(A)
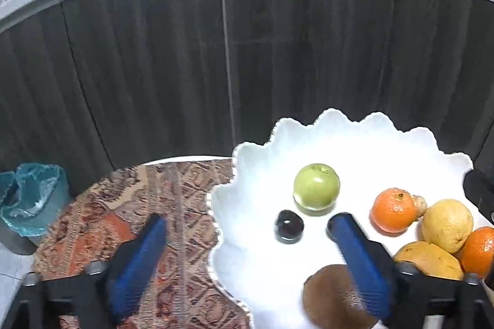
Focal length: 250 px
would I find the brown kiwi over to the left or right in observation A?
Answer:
right
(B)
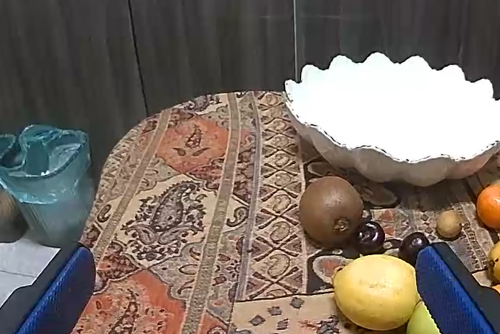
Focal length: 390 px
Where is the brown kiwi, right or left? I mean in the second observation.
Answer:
right
